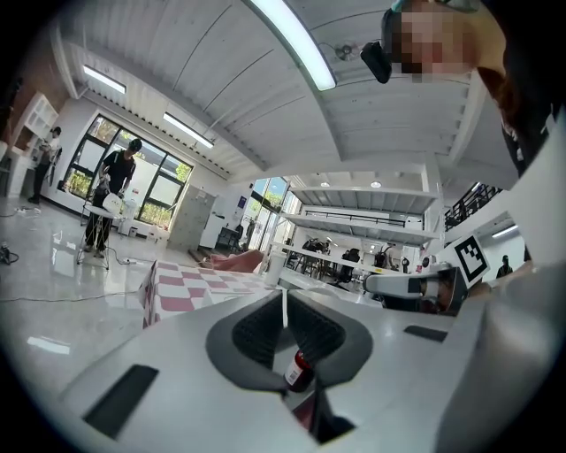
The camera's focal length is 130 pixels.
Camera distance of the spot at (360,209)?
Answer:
~75.3 inches
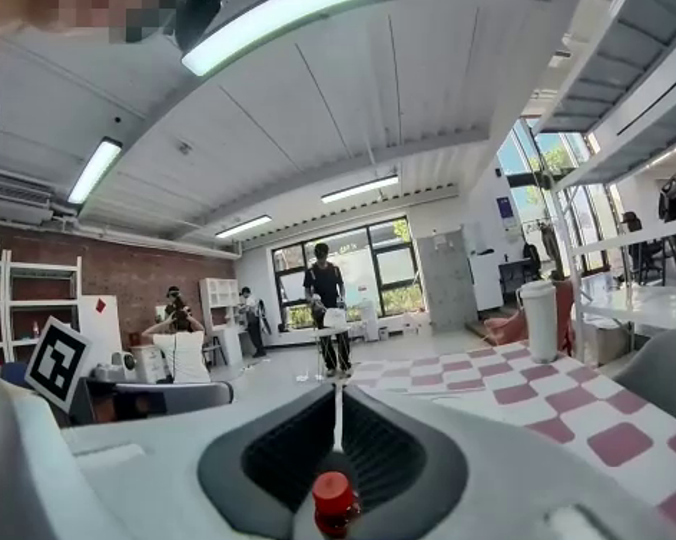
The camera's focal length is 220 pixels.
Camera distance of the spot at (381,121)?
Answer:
~87.4 inches
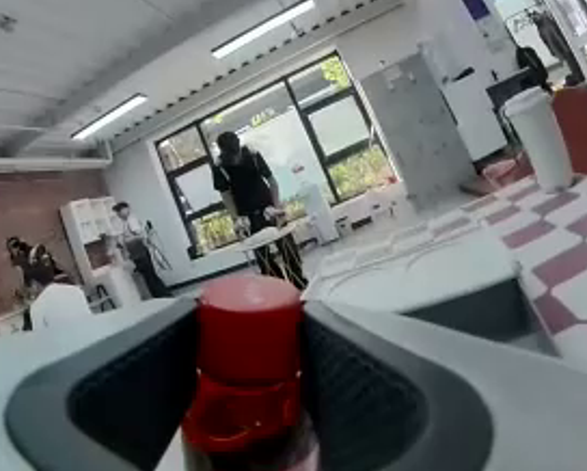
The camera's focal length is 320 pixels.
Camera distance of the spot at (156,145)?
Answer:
~173.0 inches
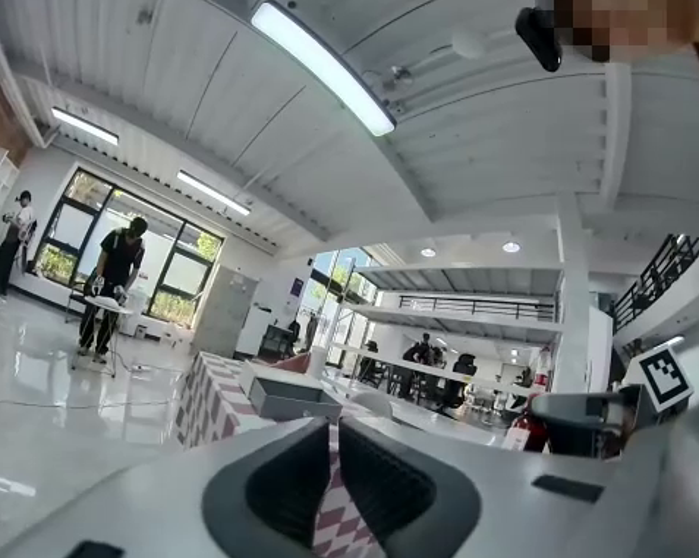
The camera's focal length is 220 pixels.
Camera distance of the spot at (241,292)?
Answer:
~164.1 inches
